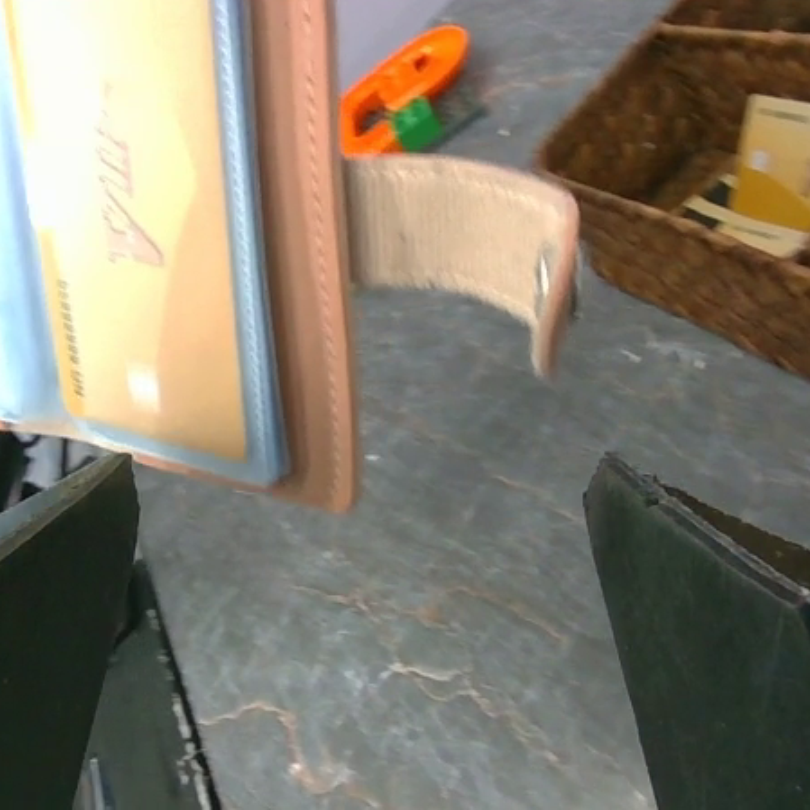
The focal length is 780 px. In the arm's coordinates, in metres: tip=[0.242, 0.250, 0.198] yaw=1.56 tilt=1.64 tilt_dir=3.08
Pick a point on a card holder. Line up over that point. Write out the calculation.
Card holder: pixel (303, 215)
Spot straight below the gripper: (361, 467)
Gap right in the image ≈ 0.021 m (as if seen from straight overhead; perspective puts the point's pixel left of the landing spot)
Gap up in the image ≈ 0.013 m
Image right, in the arm's axes = (cos(yaw), sin(yaw)) = (cos(1.56), sin(1.56)) = (0.011, 1.000)
Image up, in the arm's axes = (-sin(yaw), cos(yaw)) = (-1.000, 0.011)
Move = gap right × image right + gap up × image up = 0.021 × (0.011, 1.000) + 0.013 × (-1.000, 0.011) = (-0.013, 0.021) m
Target = tip + move = (0.242, 0.250) + (-0.013, 0.021) = (0.229, 0.271) m
Length of the move = √((-0.013)² + 0.021²) = 0.025 m
Lined up before the move (within 0.02 m)? 0.025 ≥ 0.02, so no
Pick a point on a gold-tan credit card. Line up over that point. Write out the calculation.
Gold-tan credit card: pixel (134, 197)
Spot straight below the gripper: (361, 467)
Gap right in the image ≈ -0.008 m
Gap up in the image ≈ 0.027 m
Image right, in the arm's axes = (cos(yaw), sin(yaw)) = (cos(1.56), sin(1.56)) = (0.011, 1.000)
Image up, in the arm's axes = (-sin(yaw), cos(yaw)) = (-1.000, 0.011)
Move = gap right × image right + gap up × image up = -0.008 × (0.011, 1.000) + 0.027 × (-1.000, 0.011) = (-0.027, -0.008) m
Target = tip + move = (0.242, 0.250) + (-0.027, -0.008) = (0.215, 0.242) m
Length of the move = √((-0.027)² + (-0.008)²) = 0.028 m
Lined up before the move (within 0.02 m)? 0.028 ≥ 0.02, so no
